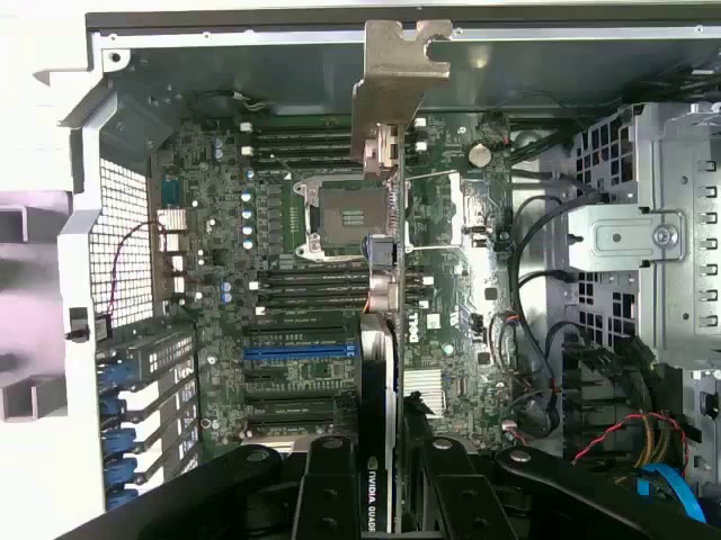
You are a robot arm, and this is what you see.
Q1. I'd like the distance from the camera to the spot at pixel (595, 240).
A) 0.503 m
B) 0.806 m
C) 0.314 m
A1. C

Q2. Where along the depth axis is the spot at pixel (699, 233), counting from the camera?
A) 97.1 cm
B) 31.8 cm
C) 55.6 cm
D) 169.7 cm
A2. B

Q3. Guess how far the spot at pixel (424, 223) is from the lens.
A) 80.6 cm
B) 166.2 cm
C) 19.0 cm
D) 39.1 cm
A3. D

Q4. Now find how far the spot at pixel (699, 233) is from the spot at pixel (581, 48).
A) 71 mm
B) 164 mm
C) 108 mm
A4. B

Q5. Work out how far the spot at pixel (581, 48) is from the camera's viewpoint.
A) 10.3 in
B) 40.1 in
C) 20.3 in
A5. A

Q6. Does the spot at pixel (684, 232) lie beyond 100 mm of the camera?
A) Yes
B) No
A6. A

